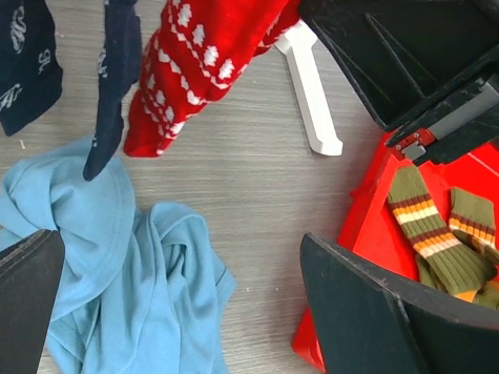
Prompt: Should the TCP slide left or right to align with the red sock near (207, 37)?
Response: right

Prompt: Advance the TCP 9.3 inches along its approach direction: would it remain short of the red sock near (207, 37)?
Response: No

